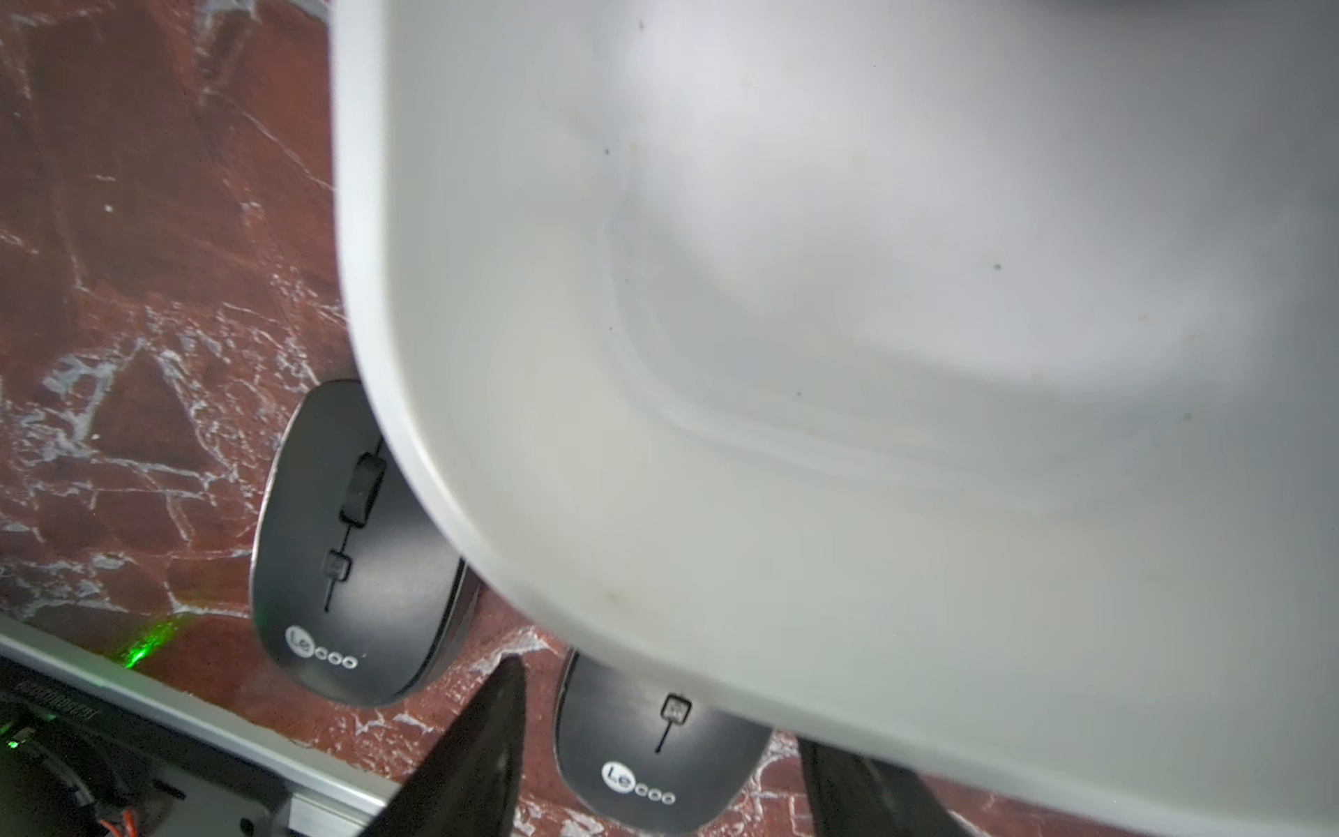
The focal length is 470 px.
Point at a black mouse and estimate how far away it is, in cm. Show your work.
Pixel: (365, 588)
Endpoints: (276, 456), (416, 688)
Size in pixels = √((416 - 276)² + (688 - 456)²) = 271 px
Physical size ≈ 6.8 cm
Depth = focal length × physical size / size in pixels = 470 × 6.8 / 271 = 11.8 cm
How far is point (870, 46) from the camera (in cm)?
9.3
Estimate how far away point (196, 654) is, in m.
0.178
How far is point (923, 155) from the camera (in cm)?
9.7
